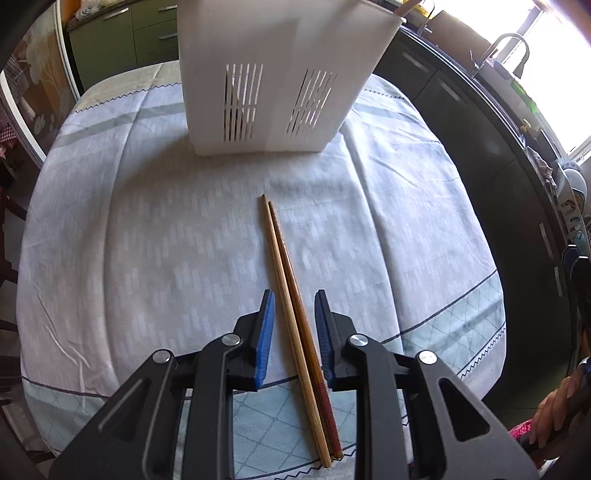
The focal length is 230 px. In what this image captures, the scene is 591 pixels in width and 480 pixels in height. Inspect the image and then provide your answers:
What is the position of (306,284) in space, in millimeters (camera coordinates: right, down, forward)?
(9, 32, 169)

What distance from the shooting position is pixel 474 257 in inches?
9.20

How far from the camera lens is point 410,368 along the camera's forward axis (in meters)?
0.06

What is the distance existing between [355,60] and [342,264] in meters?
0.16

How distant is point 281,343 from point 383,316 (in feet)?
0.29

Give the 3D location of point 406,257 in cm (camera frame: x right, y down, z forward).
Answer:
(10.8, 1.5, 20.0)

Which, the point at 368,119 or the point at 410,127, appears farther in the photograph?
the point at 410,127

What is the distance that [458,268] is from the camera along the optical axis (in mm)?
217

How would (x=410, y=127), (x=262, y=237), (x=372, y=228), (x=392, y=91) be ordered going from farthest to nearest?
(x=392, y=91), (x=410, y=127), (x=372, y=228), (x=262, y=237)

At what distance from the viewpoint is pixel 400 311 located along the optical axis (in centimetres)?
17.9

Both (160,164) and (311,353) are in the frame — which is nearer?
(311,353)

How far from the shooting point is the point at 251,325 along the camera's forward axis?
0.09 meters

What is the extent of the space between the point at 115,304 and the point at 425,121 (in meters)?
0.97

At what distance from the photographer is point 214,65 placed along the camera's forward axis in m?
0.10

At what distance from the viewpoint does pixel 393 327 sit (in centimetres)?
17.3

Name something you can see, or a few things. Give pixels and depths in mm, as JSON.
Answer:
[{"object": "white slotted utensil holder", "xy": [281, 74], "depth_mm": 122}, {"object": "pale tablecloth", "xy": [148, 259], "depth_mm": 146}]

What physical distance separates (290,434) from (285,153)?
0.802 ft

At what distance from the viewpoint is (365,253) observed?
0.627ft
